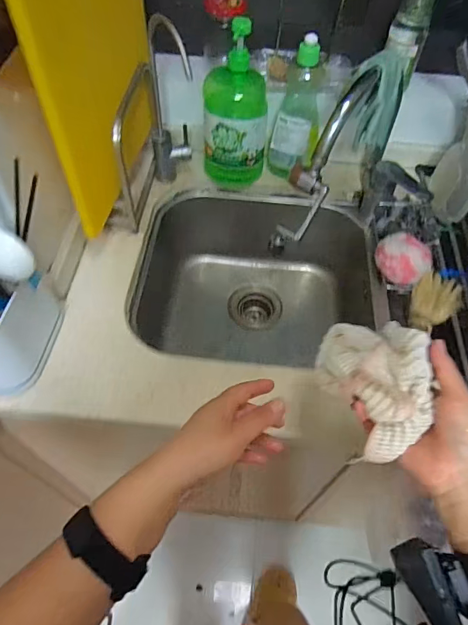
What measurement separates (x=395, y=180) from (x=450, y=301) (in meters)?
0.24

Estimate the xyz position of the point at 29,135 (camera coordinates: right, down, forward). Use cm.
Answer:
(-26.4, -22.9, 55.5)

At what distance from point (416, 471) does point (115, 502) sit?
24.7 centimetres

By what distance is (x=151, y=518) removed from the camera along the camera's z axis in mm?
326

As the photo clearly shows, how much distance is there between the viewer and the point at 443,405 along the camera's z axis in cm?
36.4

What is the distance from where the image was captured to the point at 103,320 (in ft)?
2.12

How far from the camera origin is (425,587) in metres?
0.32

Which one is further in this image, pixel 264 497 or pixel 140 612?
pixel 264 497

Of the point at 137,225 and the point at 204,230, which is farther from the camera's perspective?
the point at 204,230

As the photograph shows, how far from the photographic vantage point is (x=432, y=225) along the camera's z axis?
71.4 centimetres

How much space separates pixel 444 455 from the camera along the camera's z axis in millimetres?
350

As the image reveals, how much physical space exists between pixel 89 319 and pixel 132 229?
0.19m

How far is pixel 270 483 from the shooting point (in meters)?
1.25

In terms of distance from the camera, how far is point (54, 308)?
62.5 cm

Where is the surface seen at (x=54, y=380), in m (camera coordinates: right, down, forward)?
(-0.248, 0.093, 0.594)

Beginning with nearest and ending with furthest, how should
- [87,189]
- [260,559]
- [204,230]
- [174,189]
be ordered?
1. [87,189]
2. [174,189]
3. [204,230]
4. [260,559]

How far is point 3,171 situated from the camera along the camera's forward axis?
1.708 ft

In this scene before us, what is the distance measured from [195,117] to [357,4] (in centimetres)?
38.0

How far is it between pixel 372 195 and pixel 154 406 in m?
0.53

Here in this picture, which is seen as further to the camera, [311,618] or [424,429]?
[311,618]

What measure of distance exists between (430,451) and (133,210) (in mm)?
601

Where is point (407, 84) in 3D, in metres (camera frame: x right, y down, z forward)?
(0.311, -0.409, 0.771)

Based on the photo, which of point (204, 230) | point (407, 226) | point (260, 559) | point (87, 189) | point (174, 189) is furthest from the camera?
point (260, 559)
